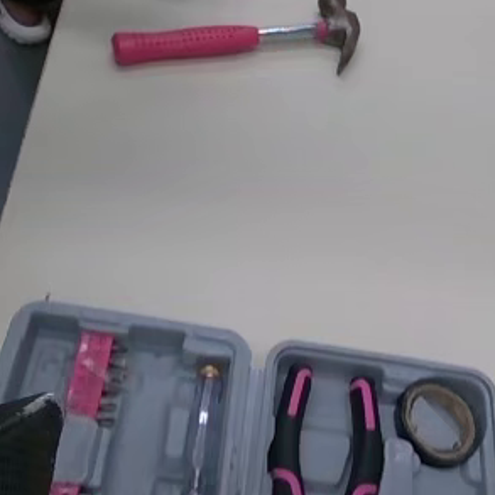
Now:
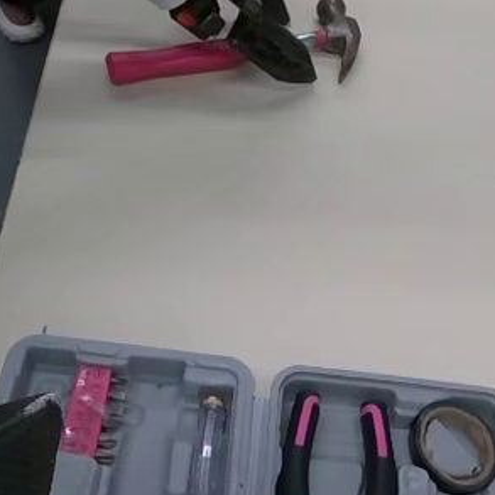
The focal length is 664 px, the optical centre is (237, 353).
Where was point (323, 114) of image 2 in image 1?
[321, 102]
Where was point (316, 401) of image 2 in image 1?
[309, 374]
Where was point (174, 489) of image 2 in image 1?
[171, 452]
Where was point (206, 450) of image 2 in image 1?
[203, 417]
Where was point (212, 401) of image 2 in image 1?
[209, 370]
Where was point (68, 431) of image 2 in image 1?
[70, 402]
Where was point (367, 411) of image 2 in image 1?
[356, 386]
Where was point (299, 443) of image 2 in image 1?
[292, 413]
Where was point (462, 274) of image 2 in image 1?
[449, 262]
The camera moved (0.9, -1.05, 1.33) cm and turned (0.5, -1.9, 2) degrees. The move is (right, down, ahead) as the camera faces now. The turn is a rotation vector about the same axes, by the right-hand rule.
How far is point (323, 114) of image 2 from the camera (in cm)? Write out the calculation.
In image 1: (321, 102)
Lens distortion: small
Corrected for the turn = (321, 102) rotated by (-0.5, 1.9, -2) degrees = (334, 104)
Parallax in x = 334 - 323 = 11 px
Pixels from centre = 334 - 237 = 97 px
Depth = (focal length · move right - pixels from centre · move ahead) / parallax = (664 · 0.9 - 97 · 1.33) / 11 = (597.6 - 129.01) / 11 = 468.59 / 11 = 42.6 cm
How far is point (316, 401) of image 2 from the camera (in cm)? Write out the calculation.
In image 1: (309, 374)
Lens distortion: small
Corrected for the turn = (309, 374) rotated by (-0.5, 1.9, -2) degrees = (332, 377)
Parallax in y = 377 - 401 = -24 px
Pixels from centre = 377 - 353 = 24 px
Depth = (focal length · move down - pixels from centre · move ahead) / parallax = (664 · (-1.05) - 24 · 1.33) / (-24) = (-697.2 - 31.92) / (-24) = -729.12 / (-24) = 30.4 cm
